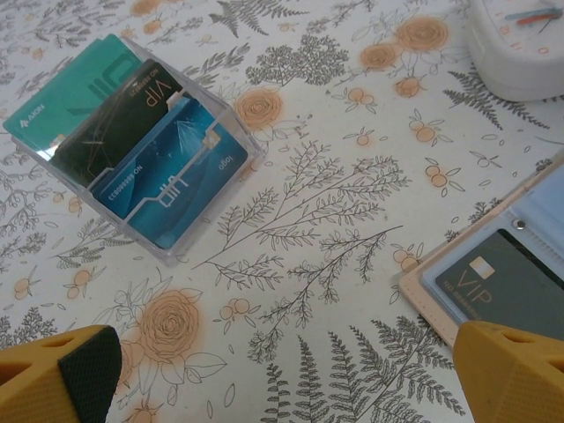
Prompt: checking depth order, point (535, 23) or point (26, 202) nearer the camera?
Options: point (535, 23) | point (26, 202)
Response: point (535, 23)

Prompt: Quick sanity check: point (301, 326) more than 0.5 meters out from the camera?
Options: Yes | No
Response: No

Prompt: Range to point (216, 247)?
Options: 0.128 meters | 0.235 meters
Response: 0.235 meters

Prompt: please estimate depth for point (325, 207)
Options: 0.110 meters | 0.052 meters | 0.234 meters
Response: 0.234 meters

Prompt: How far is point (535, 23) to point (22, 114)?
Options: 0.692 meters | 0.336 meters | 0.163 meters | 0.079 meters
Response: 0.336 meters

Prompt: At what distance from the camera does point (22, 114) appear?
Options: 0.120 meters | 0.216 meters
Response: 0.216 meters

